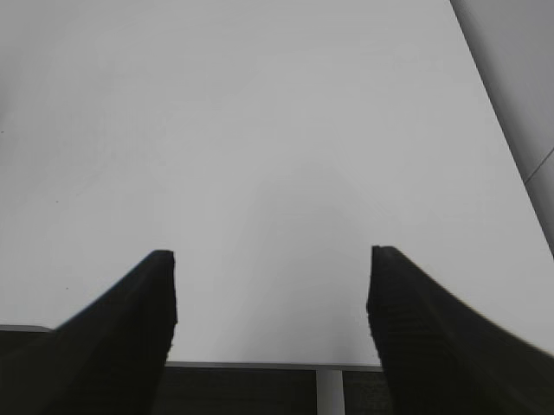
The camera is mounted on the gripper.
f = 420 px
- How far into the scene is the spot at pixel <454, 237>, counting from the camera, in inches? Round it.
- 15 inches
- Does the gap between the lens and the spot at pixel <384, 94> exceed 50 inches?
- nope
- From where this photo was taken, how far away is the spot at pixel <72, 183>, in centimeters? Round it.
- 41 centimeters
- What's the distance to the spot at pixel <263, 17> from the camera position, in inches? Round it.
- 23 inches
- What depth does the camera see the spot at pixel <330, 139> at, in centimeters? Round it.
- 45 centimeters
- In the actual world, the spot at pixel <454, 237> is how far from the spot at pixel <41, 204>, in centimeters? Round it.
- 38 centimeters
